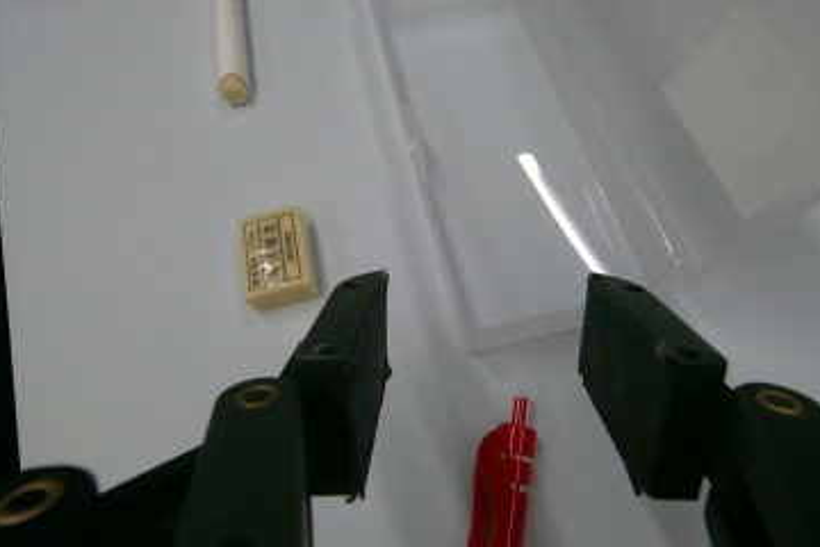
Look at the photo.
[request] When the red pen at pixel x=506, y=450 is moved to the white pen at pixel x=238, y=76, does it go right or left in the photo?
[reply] left
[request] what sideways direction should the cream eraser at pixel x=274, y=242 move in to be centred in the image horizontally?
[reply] right
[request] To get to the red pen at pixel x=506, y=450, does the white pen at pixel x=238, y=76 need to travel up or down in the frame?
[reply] down
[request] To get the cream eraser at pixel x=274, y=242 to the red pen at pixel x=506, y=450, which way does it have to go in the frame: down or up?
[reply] down
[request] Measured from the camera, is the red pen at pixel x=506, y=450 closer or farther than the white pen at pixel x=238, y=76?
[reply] closer
